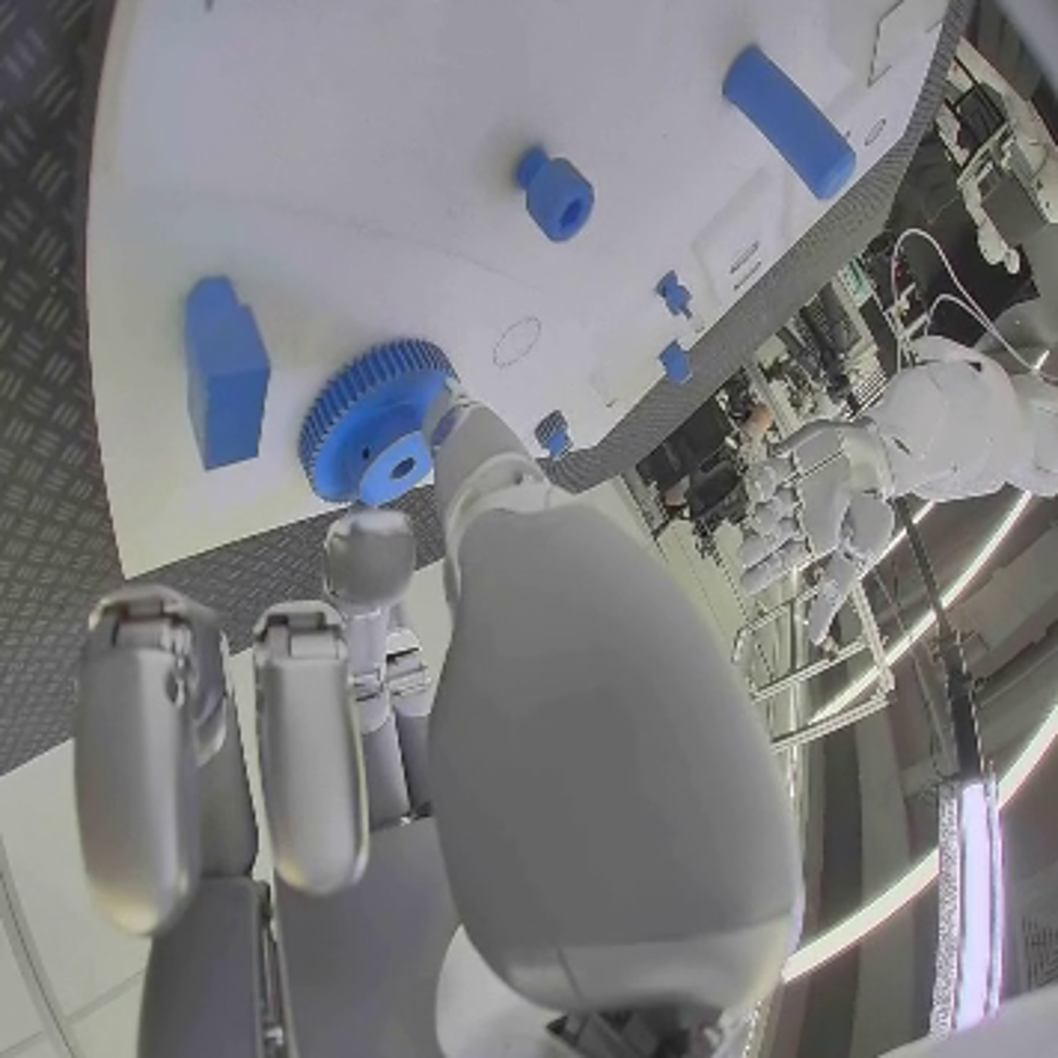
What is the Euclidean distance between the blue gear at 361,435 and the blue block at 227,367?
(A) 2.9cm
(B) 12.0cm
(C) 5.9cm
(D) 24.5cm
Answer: C
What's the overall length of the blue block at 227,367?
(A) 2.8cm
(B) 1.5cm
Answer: A
